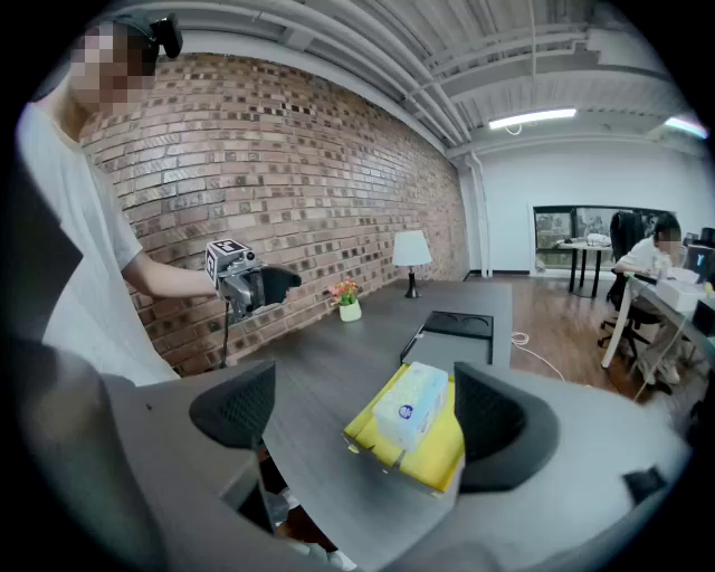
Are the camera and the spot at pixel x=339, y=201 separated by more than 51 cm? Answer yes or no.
Yes
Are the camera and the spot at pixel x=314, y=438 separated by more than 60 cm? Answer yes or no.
No
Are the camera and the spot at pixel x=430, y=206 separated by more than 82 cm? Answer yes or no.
Yes
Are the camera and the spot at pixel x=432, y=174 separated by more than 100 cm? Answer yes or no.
Yes
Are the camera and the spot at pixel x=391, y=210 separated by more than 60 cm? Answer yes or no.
Yes
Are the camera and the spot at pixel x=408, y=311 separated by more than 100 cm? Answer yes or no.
No
